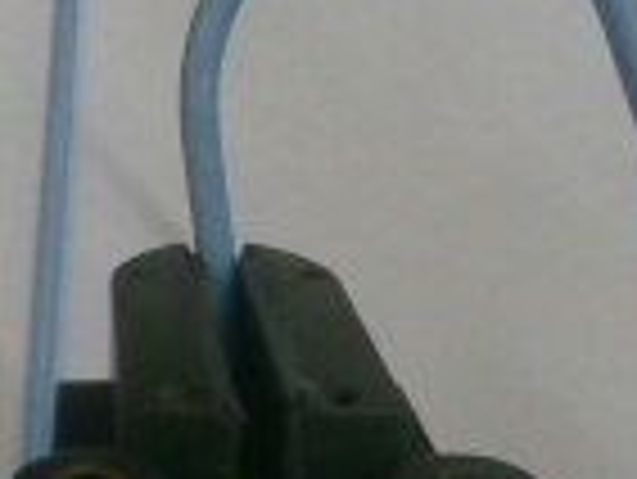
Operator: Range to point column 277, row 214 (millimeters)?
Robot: about 195 millimeters
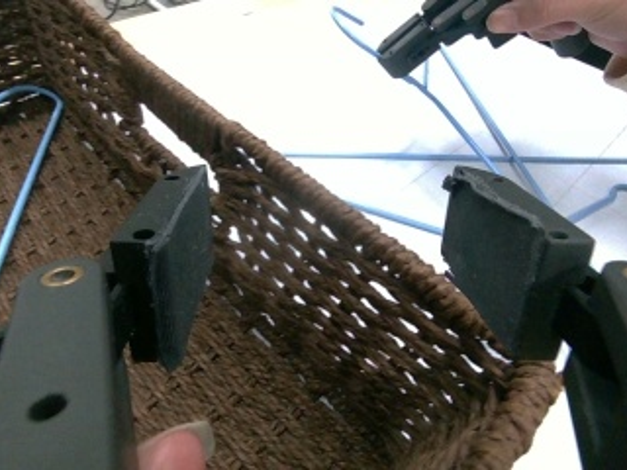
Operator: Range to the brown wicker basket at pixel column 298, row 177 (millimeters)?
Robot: about 161 millimeters
